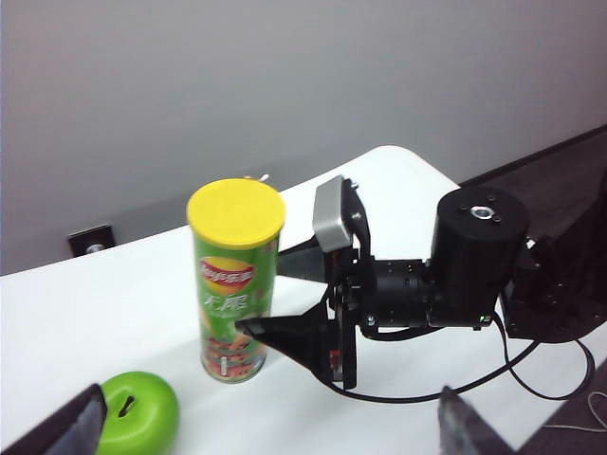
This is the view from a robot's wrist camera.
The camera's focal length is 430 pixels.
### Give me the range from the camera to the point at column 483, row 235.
About 28.1 cm.

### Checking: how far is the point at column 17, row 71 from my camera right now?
The point at column 17, row 71 sits about 64.8 cm away.

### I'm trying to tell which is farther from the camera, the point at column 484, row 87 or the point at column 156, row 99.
The point at column 484, row 87 lies farther out.

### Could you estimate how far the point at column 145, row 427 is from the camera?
33.3 cm, roughly.

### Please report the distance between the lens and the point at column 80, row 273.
It's about 50.5 cm away.

